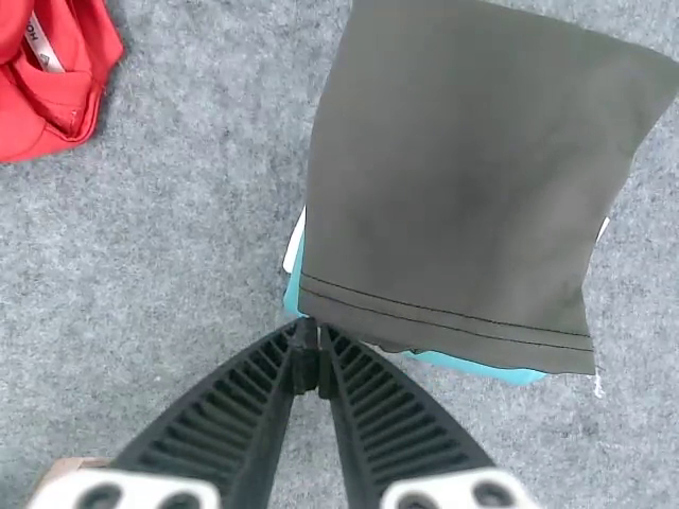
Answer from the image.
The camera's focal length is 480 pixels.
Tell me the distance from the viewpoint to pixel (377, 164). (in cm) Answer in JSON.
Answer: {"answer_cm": 22.0}
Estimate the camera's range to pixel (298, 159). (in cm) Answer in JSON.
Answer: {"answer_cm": 27.6}
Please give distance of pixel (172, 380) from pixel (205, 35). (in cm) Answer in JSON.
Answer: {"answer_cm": 19.0}
